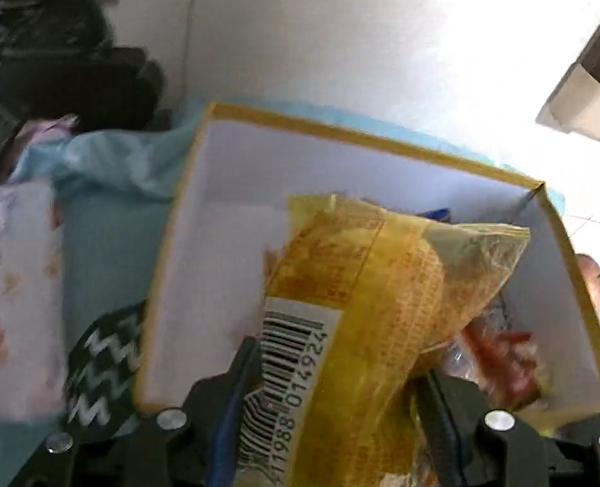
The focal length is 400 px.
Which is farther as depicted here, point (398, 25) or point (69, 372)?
point (398, 25)

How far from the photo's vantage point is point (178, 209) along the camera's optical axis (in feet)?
0.738

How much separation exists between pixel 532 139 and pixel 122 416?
612 millimetres

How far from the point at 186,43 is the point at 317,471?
427mm

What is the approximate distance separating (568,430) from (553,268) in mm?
160

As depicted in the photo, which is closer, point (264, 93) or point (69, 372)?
point (69, 372)

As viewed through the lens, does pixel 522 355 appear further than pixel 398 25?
No

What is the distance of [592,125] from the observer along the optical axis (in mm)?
409

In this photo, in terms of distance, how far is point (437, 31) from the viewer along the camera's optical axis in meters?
0.375

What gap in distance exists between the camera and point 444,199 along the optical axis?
361 mm

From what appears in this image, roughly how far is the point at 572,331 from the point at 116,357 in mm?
370

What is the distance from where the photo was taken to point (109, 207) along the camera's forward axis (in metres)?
0.341

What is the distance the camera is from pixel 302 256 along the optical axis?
3.59 inches

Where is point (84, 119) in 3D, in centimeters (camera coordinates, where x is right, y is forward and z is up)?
(-22.6, 35.2, 12.8)

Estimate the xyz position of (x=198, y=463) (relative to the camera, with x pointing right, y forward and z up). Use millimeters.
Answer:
(-19, 62, -40)

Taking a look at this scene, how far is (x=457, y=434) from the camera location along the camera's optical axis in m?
0.067

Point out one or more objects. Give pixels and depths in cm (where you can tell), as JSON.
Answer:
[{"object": "floral tissue pack", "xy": [0, 300], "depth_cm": 21.2}, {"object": "yellow-rimmed cardboard box", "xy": [180, 248]}, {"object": "yellow snack packet", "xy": [361, 324], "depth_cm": 8.0}]

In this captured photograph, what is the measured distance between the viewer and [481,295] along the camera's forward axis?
9.4 cm
